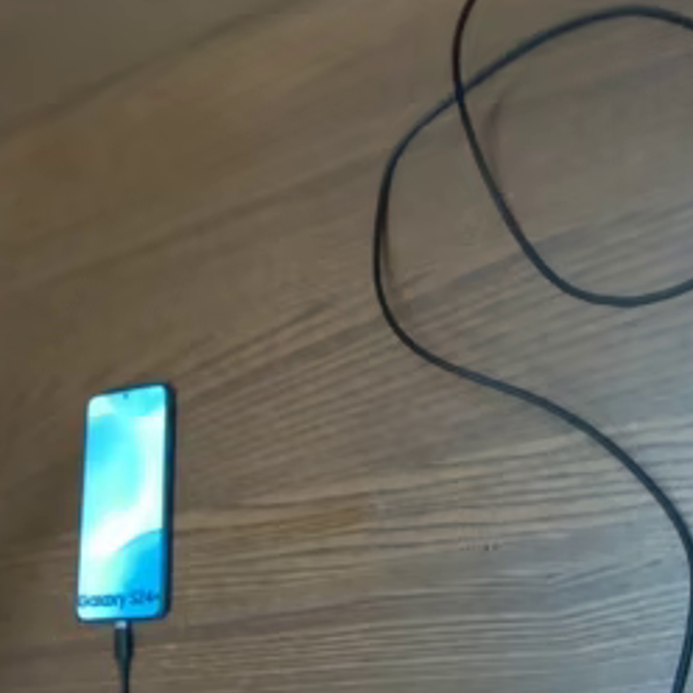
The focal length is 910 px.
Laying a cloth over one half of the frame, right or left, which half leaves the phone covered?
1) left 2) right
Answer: 1
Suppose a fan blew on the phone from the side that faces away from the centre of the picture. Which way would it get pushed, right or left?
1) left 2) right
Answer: 2
